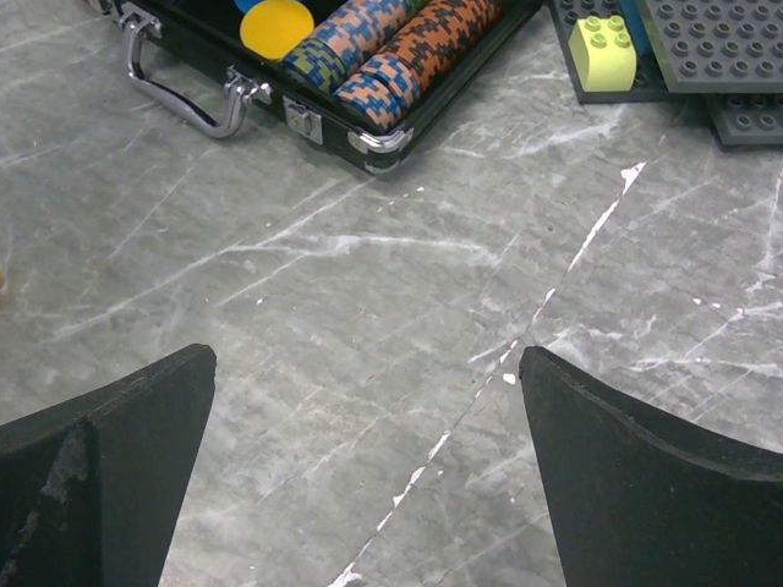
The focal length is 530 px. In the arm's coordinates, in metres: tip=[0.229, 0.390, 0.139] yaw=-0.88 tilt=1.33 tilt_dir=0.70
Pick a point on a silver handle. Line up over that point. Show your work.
Silver handle: at (175, 103)
Spot straight below the gripper: (378, 444)
Error right in the image ≈ -0.134 m
Error up in the image ≈ 0.213 m
Image right, in the arm's axes = (cos(yaw), sin(yaw)) = (cos(-0.88), sin(-0.88)) = (0.637, -0.771)
Image up, in the arm's axes = (-sin(yaw), cos(yaw)) = (0.771, 0.637)
Move = error right * image right + error up * image up = -0.134 * (0.637, -0.771) + 0.213 * (0.771, 0.637) = (0.079, 0.239) m
New position = tip + move = (0.229, 0.390) + (0.079, 0.239) = (0.308, 0.629) m
Length of the move = sqrt(0.079^2 + 0.239^2) = 0.252 m
Lined up before the move (within 0.02 m)? 0.252 >= 0.02, so no
